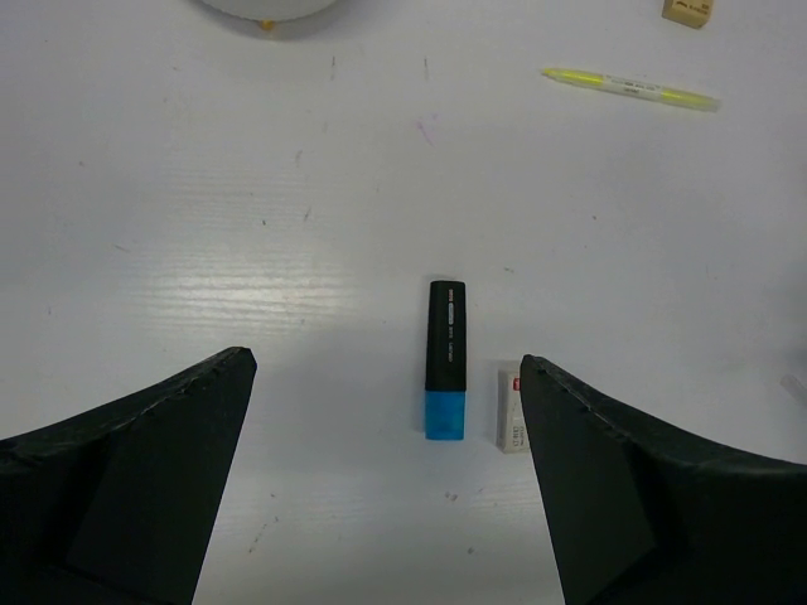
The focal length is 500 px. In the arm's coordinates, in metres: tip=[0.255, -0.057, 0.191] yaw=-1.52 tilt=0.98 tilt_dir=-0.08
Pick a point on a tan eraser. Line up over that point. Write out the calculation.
Tan eraser: pixel (694, 18)
Spot straight below the gripper: (344, 353)
Gap right in the image ≈ 0.259 m
Gap up in the image ≈ 0.254 m
Image right, in the arm's axes = (cos(yaw), sin(yaw)) = (cos(-1.52), sin(-1.52)) = (0.051, -0.999)
Image up, in the arm's axes = (-sin(yaw), cos(yaw)) = (0.999, 0.051)
Move = gap right * image right + gap up * image up = 0.259 * (0.051, -0.999) + 0.254 * (0.999, 0.051) = (0.267, -0.246) m
Goal = tip + move = (0.255, -0.057) + (0.267, -0.246) = (0.522, -0.303) m
Length of the move = sqrt(0.267^2 + (-0.246)^2) = 0.363 m
Lined up before the move (within 0.02 m)? 0.363 >= 0.02, so no
